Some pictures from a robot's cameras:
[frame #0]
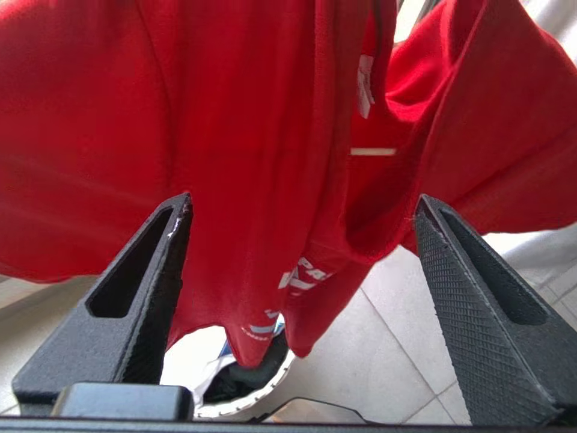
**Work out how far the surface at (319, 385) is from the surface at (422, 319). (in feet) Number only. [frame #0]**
1.4

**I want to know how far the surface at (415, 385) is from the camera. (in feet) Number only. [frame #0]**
4.1

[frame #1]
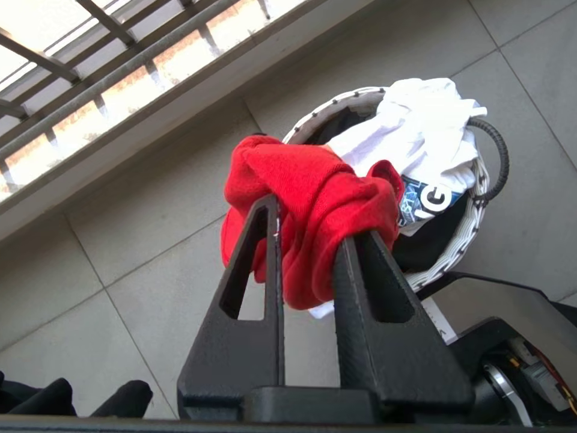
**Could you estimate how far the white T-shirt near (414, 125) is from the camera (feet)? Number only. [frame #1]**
2.2

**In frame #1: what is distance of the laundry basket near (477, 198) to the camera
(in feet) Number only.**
2.2

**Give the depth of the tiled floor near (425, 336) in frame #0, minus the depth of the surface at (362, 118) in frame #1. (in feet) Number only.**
1.8

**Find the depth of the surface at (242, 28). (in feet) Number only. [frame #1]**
2.7

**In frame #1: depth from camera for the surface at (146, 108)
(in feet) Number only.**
2.7

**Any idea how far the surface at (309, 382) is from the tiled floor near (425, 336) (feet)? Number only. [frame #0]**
1.4

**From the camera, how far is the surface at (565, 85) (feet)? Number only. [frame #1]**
3.3

